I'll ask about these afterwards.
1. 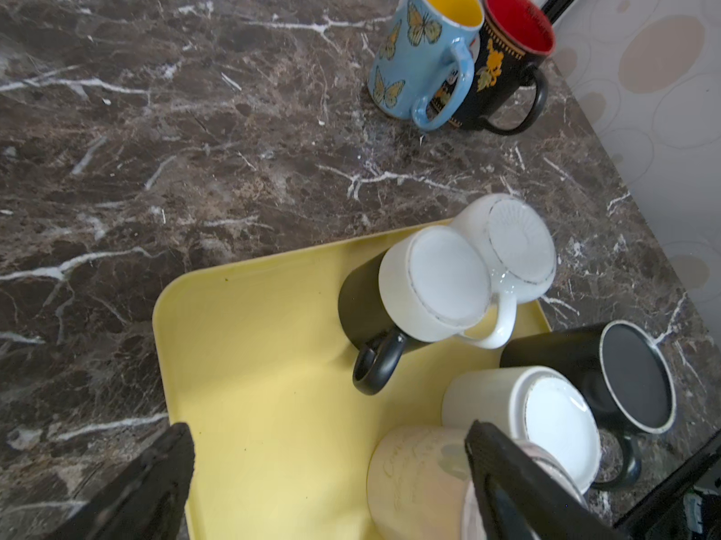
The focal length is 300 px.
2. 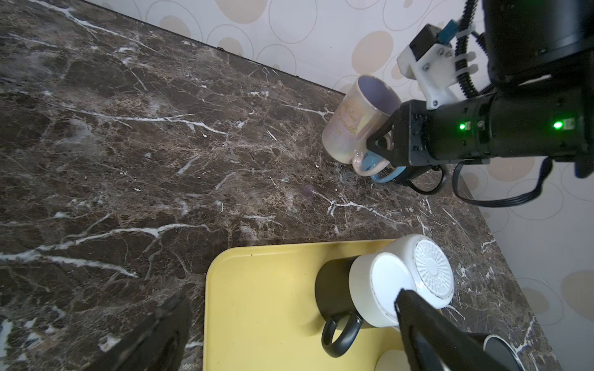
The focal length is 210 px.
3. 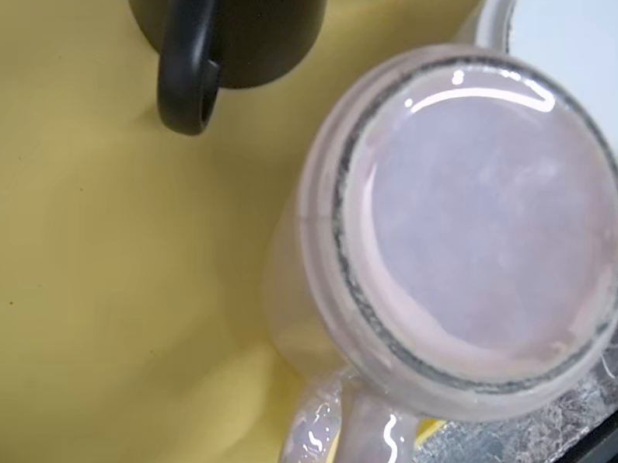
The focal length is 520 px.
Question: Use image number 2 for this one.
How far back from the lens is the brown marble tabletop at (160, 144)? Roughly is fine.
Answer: 30 centimeters

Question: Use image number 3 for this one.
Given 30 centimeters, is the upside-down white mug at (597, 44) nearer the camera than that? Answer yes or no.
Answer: yes

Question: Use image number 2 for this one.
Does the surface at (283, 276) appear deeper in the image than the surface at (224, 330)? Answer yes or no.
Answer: yes

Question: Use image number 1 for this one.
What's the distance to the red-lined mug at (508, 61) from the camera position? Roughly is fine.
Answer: 36 centimeters

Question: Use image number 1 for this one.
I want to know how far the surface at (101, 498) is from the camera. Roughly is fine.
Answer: 6 centimeters

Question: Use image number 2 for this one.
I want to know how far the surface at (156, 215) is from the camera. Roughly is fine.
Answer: 26 centimeters

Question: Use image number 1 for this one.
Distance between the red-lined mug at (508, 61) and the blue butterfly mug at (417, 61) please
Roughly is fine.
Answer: 11 centimeters

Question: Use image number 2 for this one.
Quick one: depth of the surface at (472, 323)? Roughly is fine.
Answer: 40 centimeters

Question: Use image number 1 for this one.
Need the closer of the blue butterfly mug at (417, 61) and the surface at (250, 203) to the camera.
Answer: the surface at (250, 203)

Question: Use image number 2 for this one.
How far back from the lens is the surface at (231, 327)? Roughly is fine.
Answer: 24 centimeters

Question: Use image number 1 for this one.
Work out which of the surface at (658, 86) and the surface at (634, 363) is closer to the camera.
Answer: the surface at (634, 363)

